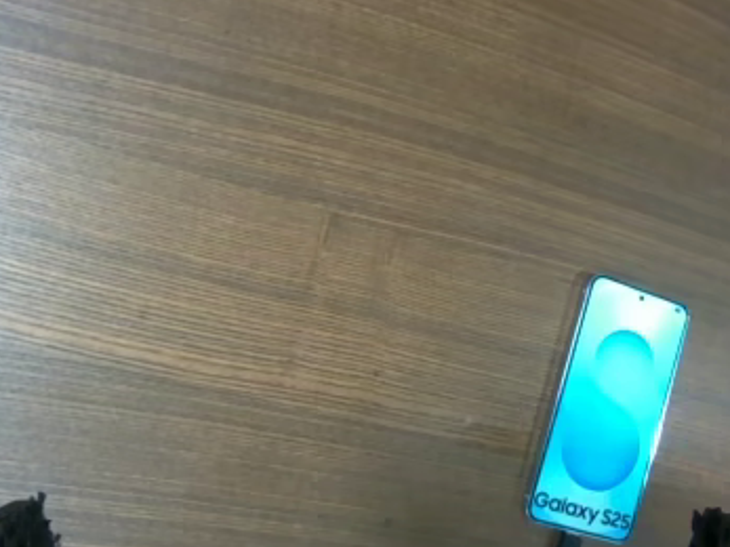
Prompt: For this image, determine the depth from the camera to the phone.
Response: 394 millimetres from the camera.

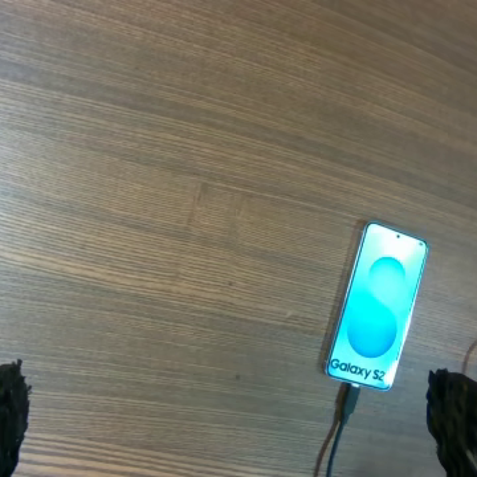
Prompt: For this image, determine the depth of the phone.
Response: 394 millimetres from the camera.

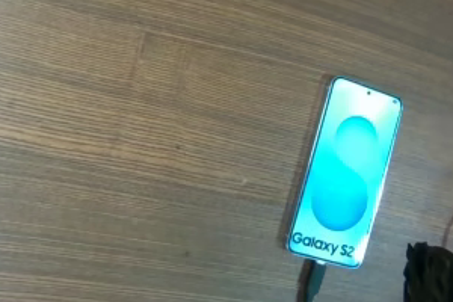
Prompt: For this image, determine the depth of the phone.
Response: 395 millimetres from the camera.

